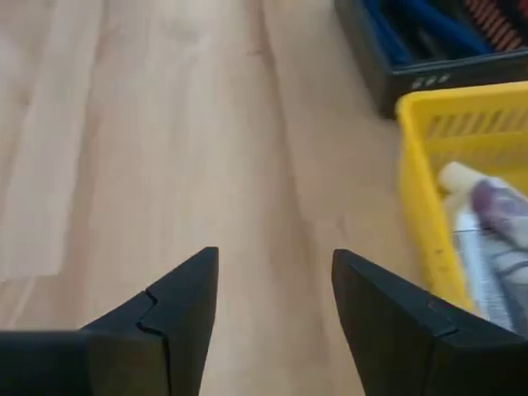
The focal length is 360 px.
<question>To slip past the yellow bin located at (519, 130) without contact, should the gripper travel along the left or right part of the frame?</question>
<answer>left</answer>
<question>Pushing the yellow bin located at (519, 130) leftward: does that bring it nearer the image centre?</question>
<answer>yes</answer>
